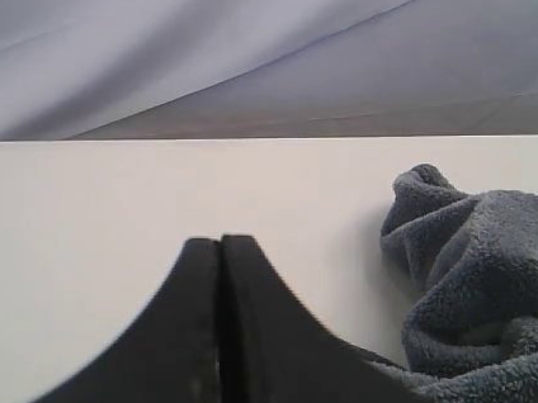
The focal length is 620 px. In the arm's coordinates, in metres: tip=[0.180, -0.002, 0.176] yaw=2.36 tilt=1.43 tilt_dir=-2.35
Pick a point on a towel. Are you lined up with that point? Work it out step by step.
Towel: pixel (509, 308)
Going straight down, the gripper lands: below the picture
Offset right in the picture ≈ 0.142 m
Offset up in the picture ≈ 0.144 m
Picture right, in the arm's axes = (cos(yaw), sin(yaw)) = (cos(2.36), sin(2.36)) = (-0.710, 0.704)
Picture up, in the arm's axes = (-sin(yaw), cos(yaw)) = (-0.704, -0.710)
Move = offset right × picture right + offset up × picture up = 0.142 × (-0.710, 0.704) + 0.144 × (-0.704, -0.710) = (-0.202, -0.002) m
Goal = tip + move = (0.180, -0.002) + (-0.202, -0.002) = (-0.022, -0.004) m
Distance to move = √((-0.202)² + (-0.002)²) = 0.202 m
Lined up (within 0.02 m)? 0.202 ≥ 0.02, so no
